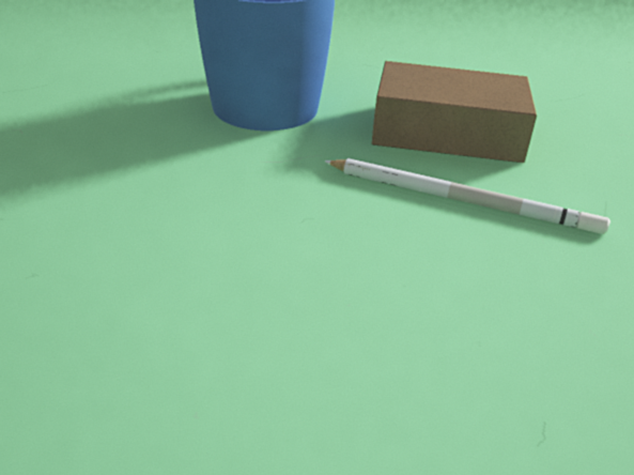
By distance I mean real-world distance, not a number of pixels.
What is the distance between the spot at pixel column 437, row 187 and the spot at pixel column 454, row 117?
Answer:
Roughly 51 millimetres.
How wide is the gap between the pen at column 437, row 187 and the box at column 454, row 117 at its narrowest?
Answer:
Roughly 32 millimetres.
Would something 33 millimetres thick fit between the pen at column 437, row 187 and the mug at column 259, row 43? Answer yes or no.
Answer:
Yes.
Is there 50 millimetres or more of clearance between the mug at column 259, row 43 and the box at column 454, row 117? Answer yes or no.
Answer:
No.
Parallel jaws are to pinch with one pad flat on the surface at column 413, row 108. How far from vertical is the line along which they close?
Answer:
Roughly 90°.
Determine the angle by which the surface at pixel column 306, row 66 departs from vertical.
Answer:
Roughly 6°.
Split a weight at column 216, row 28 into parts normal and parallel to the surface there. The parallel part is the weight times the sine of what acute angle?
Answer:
Roughly 87°.
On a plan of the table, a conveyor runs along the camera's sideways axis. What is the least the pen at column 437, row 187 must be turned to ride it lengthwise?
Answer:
Roughly 21°.
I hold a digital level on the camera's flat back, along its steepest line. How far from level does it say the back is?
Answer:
Roughly 54°.
